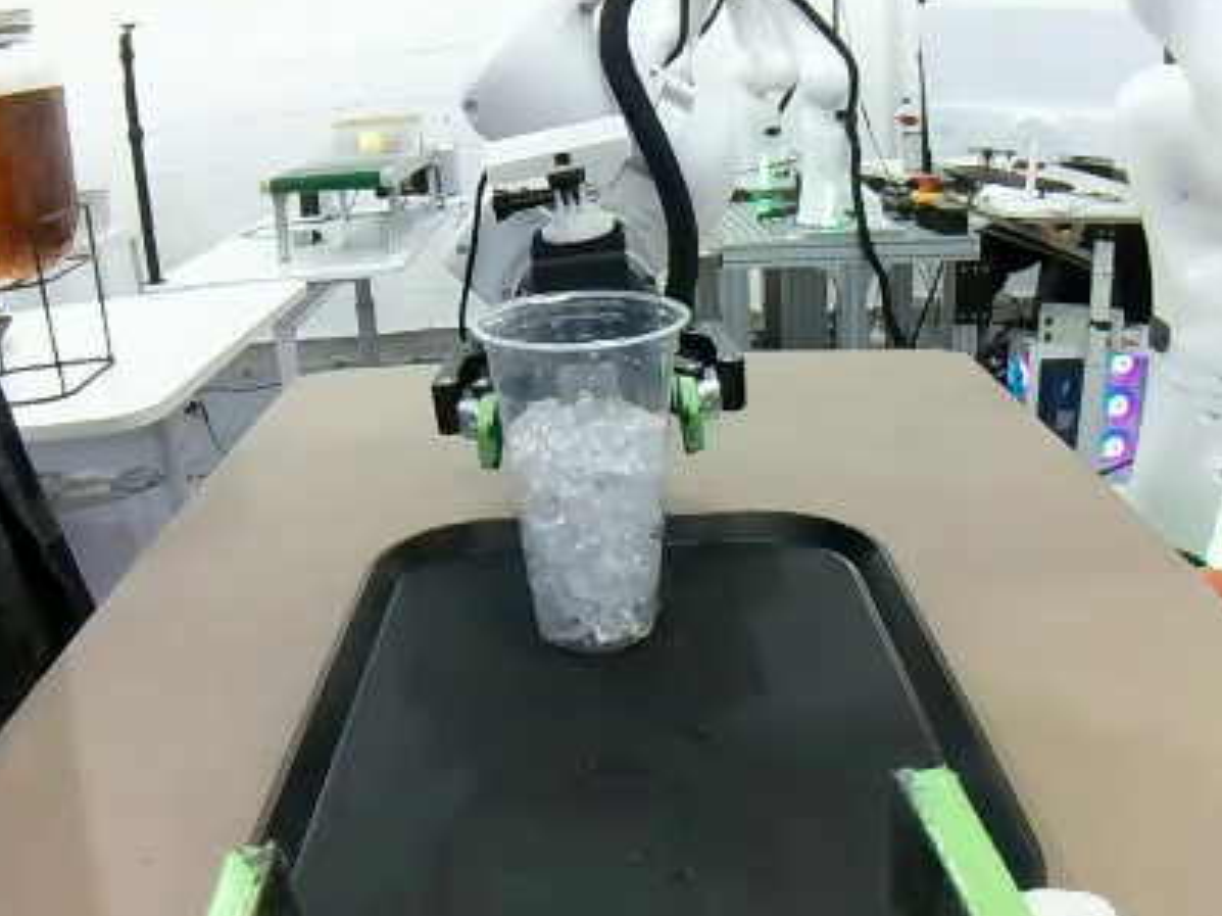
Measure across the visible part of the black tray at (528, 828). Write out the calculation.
Real span ≈ 26.5 cm
Opposite edges: (290, 773), (991, 754)
Span in pixels = √((991 - 290)² + (773 - 754)²) = 701 px
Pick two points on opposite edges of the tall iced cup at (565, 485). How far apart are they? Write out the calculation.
Real span ≈ 15.8 cm
Opposite edges: (549, 641), (585, 291)
Span in pixels = √((585 - 549)² + (641 - 291)²) = 352 px
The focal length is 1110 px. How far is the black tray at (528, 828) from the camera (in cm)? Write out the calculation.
Distance from the camera = focal length · real span / span in pixels = 1110 · 26.5 / 701 = 42.0 cm
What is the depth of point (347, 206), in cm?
253.7
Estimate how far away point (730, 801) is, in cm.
39.3
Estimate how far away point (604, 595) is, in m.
0.478
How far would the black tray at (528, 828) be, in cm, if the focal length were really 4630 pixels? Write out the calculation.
Distance from the camera = focal length · real span / span in pixels = 4630 · 26.5 / 701 = 175.0 cm
